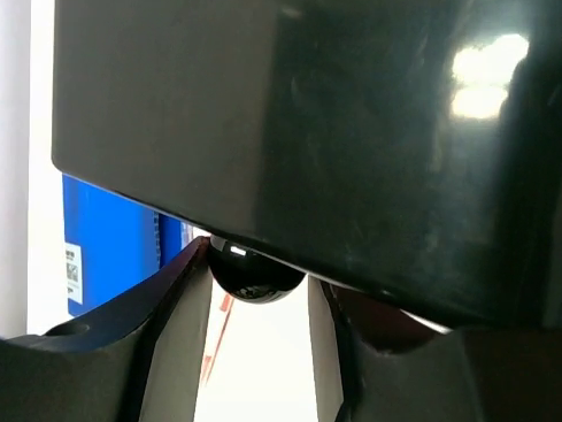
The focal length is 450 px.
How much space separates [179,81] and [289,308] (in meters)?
0.255

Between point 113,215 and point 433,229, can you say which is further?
point 113,215

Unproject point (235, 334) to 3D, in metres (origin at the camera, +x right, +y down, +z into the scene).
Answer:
(-0.039, 0.104, 0.383)

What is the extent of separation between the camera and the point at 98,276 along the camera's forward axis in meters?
0.515

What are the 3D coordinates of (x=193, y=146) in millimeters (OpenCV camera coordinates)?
(-20, -15, 105)

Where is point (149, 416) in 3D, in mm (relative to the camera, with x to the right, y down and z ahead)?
(-22, 35, 76)

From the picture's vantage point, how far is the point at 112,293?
0.497 m

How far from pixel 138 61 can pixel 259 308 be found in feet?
0.892

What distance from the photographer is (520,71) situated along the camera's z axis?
6.2cm

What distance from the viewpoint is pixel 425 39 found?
2.73 inches

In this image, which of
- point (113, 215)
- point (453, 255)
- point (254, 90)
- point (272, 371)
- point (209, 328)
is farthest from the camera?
point (113, 215)

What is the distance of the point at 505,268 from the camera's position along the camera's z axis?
0.225 feet

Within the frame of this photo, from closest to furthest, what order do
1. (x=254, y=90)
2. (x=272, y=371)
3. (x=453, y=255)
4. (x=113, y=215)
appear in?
(x=453, y=255) → (x=254, y=90) → (x=272, y=371) → (x=113, y=215)

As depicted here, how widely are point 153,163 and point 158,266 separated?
1.076 ft

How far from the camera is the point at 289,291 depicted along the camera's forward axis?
0.432ft

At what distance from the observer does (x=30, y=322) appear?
73.9 centimetres

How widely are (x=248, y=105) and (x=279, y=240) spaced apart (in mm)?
29

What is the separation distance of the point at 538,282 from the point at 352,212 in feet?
0.103

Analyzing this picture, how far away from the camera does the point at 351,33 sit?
7.7 cm

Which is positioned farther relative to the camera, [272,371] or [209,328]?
[209,328]

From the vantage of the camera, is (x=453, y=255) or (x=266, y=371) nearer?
(x=453, y=255)

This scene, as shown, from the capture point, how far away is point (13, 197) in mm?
731
